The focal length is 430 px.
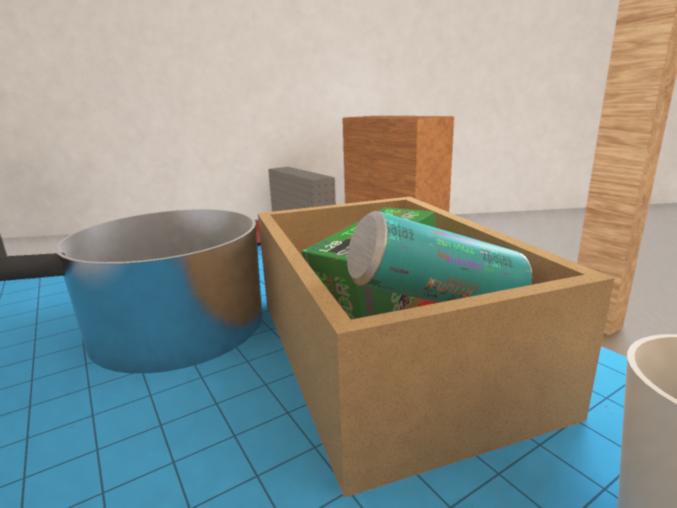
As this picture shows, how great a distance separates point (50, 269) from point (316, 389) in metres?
0.276

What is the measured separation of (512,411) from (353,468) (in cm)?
12.0

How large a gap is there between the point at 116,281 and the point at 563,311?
0.359m

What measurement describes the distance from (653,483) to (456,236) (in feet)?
0.567

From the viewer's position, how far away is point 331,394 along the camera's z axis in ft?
0.883

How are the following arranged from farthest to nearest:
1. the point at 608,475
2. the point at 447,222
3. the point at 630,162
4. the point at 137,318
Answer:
the point at 630,162
the point at 447,222
the point at 137,318
the point at 608,475

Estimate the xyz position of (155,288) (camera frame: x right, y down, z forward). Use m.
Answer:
(-0.165, 0.031, 0.384)

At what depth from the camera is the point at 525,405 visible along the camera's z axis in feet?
0.996

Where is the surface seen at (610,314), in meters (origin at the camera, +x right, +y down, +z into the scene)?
(1.003, 0.223, 1.575)

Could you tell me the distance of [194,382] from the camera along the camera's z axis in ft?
1.301

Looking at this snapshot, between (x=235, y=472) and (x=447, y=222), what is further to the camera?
(x=447, y=222)

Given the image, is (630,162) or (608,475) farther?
(630,162)

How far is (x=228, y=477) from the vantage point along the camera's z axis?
11.53 inches

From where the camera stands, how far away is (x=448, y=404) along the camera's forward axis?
0.915 ft

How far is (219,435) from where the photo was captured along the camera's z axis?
1.086ft

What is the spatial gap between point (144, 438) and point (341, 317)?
0.201 m

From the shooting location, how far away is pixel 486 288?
0.997 feet

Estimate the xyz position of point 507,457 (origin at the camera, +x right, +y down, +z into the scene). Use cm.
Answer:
(11.9, 14.3, 30.1)

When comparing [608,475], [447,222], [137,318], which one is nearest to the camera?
[608,475]

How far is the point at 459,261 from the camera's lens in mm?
294

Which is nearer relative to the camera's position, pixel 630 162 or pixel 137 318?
pixel 137 318

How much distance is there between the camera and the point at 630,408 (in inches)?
8.51

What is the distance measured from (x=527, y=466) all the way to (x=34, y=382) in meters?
0.434
